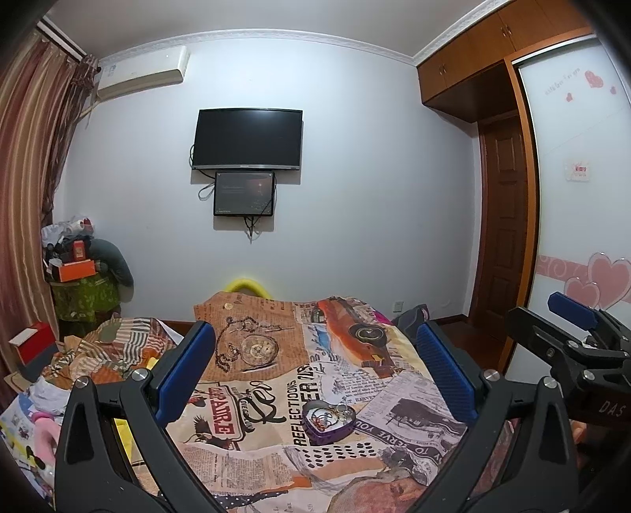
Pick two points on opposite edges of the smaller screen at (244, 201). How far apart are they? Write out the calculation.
True size: about 30.0 cm
Edge pixels: (244, 171), (244, 218)
Apparent size = 218 - 171 = 47 px
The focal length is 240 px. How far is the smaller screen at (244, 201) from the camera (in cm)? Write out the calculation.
Depth = focal length * true size / apparent size = 240 * 30.0 / 47 = 153.2 cm
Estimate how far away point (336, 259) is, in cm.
174.5
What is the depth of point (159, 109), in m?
1.286
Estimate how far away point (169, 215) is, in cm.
143.7
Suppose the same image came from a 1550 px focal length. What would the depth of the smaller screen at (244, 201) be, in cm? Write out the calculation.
Depth = focal length * true size / apparent size = 1550 * 30.0 / 47 = 989.4 cm
